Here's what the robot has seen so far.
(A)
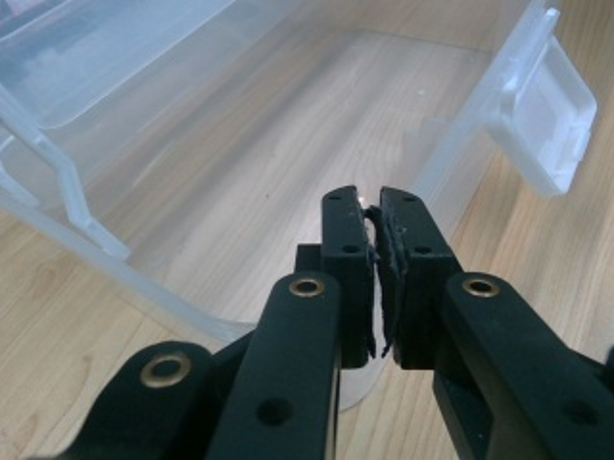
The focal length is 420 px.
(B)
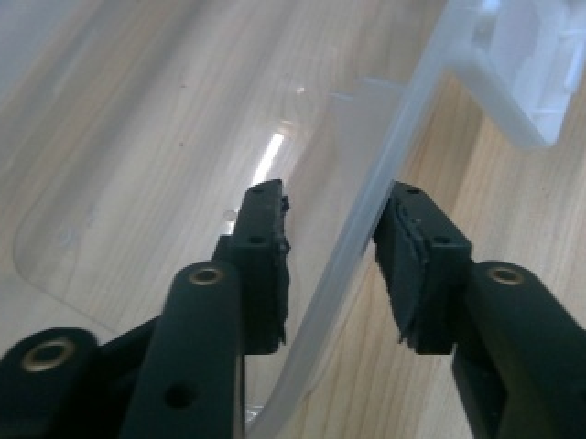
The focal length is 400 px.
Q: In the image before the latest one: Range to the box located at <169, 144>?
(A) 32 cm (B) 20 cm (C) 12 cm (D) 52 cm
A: (A)
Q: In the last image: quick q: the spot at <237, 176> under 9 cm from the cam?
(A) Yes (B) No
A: (B)
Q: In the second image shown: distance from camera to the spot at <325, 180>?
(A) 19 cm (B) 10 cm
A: (A)
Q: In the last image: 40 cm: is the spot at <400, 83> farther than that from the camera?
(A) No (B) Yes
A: (A)
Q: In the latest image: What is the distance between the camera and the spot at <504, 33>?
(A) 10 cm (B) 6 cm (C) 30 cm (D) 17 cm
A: (A)
